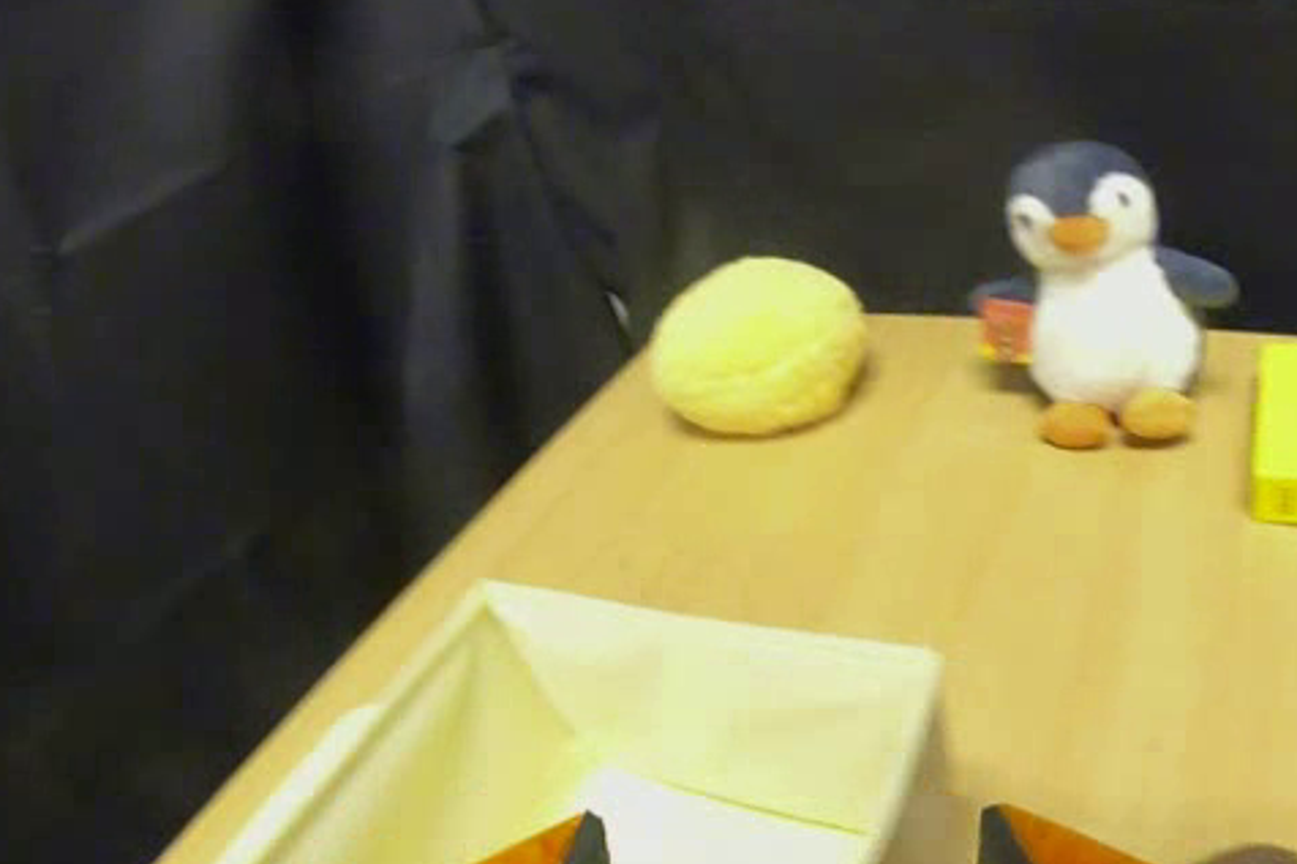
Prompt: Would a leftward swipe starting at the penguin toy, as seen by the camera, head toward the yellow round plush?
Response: yes

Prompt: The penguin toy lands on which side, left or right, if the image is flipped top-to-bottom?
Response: right

